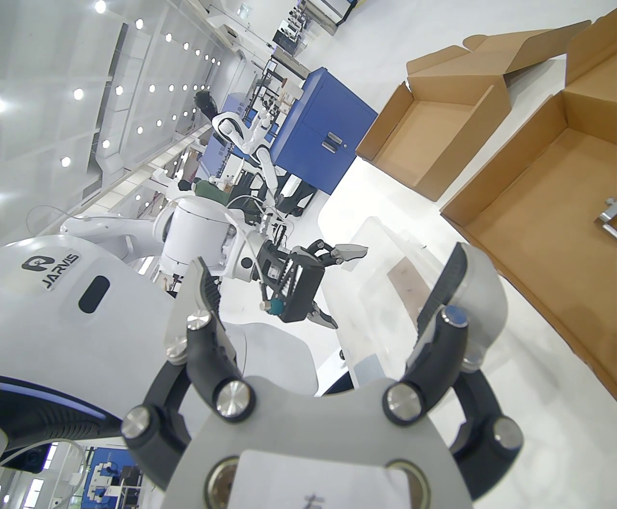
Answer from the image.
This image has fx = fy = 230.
Query: Seen from the camera, which is farther off, the spot at (207,394) or the spot at (513,17)?
Result: spot at (513,17)
Query: Which of the two, the spot at (420,424) or the spot at (188,154), is further from the camera?
Result: spot at (188,154)
Query: How far is it from the spot at (287,190) over to the spot at (505,255), in cm?
Result: 206.2
Query: Does the spot at (287,190) appear deeper in the image than the spot at (505,255)?
Result: yes
Query: How distant is the spot at (513,17) from the spot at (420,424), in cm?
Result: 232.0
Query: Distance, the spot at (207,394) to the spot at (408,342), in cm?
Result: 41.0
Query: Less than 96 cm from the camera: is that where the spot at (408,342) is?
Result: yes
